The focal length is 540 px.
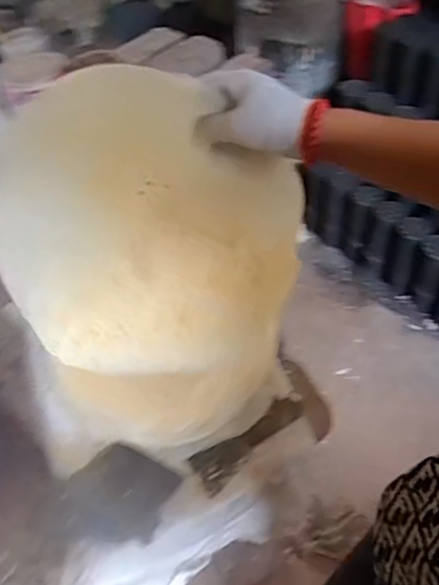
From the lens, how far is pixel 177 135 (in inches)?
21.87

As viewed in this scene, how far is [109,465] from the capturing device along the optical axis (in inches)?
31.19

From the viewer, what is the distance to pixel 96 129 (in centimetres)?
57.5

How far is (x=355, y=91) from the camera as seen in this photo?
1768 mm

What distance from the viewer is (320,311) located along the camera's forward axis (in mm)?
1766

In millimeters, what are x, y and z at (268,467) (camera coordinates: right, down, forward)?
(75, 264, 831)

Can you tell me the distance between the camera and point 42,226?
2.038ft

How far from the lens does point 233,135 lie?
521 mm

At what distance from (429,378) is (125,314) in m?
1.232

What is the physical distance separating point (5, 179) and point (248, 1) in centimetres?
161.8

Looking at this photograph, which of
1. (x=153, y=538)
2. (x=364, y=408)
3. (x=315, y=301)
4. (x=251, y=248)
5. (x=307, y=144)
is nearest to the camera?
(x=307, y=144)

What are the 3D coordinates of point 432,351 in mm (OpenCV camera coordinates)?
(657, 181, 1656)

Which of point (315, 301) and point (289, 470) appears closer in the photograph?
point (289, 470)

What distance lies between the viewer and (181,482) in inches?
31.74

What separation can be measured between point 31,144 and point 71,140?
0.143 ft

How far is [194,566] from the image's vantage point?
2.765 feet

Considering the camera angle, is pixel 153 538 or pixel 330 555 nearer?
pixel 153 538

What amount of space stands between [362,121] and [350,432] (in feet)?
4.020

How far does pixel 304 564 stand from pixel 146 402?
705mm

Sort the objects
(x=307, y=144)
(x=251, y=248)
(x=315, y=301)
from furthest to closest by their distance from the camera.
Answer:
(x=315, y=301), (x=251, y=248), (x=307, y=144)

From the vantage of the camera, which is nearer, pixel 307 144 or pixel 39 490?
pixel 307 144

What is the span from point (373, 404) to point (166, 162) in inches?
47.76

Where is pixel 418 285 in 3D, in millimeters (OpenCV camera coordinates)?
(629, -22, 1682)
